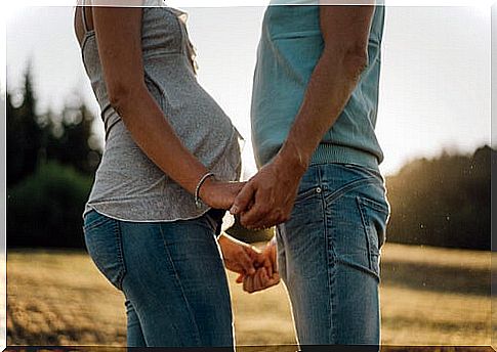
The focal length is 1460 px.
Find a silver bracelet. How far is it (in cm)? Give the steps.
Position in the image: (198, 189)
Edge pixels: (197, 208), (208, 172)
Apparent size = √((208 - 197)² + (208 - 172)²) = 38 px
True size ≈ 7.5 cm
Distance = focal length · true size / apparent size = 1460 · 7.5 / 38 = 288.2 cm
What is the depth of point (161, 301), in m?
2.887
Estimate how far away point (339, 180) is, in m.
2.871
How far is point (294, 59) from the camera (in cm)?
294.8
